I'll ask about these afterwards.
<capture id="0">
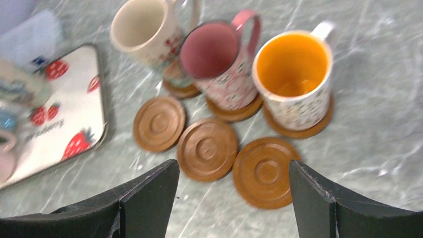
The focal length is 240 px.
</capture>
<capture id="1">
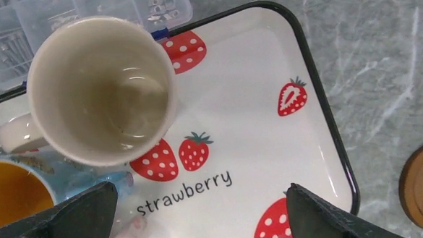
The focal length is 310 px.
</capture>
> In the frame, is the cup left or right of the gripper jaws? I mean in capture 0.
right
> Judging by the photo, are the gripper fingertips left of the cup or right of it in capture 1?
right
